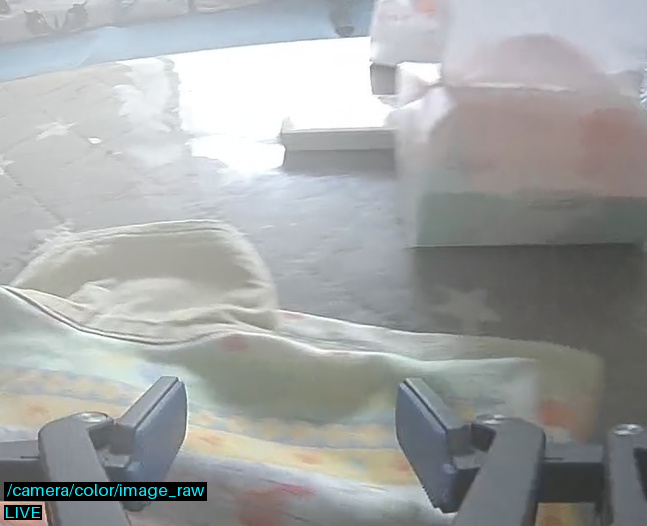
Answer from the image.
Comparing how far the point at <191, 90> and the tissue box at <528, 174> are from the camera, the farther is the point at <191, 90>.
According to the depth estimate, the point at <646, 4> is 24.6 centimetres from the camera.
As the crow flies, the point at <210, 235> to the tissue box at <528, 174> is 13.3 centimetres.
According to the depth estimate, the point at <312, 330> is 23.0 centimetres from the camera.
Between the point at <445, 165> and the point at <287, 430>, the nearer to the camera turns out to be the point at <287, 430>.
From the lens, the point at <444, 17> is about 24.5 centimetres away.
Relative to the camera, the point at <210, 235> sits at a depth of 24.9 centimetres.
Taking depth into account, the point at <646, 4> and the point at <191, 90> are 29.3 centimetres apart.
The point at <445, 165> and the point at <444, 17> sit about 6.7 centimetres from each other.
